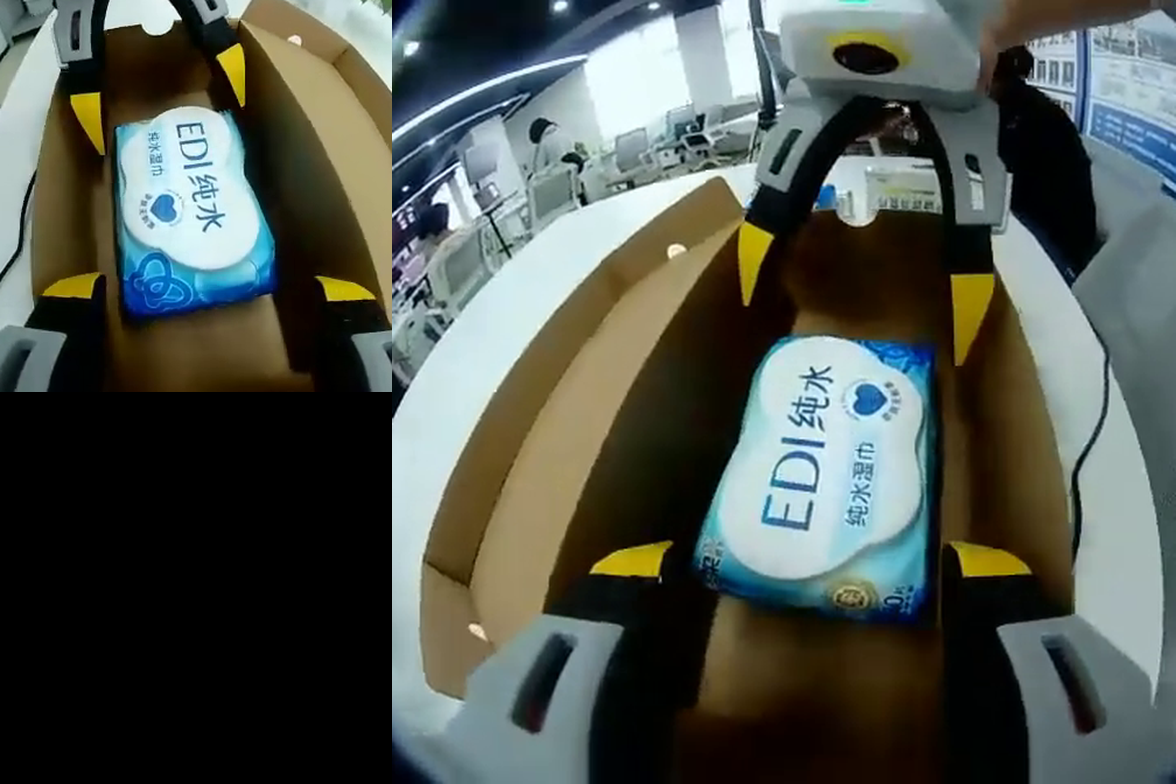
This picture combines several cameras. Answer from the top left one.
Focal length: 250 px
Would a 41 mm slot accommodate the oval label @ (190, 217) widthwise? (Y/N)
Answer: N
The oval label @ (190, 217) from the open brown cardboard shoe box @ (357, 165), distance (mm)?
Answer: 109 mm
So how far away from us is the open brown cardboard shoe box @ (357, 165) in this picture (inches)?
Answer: 5.3 in
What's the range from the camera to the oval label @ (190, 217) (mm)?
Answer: 128 mm
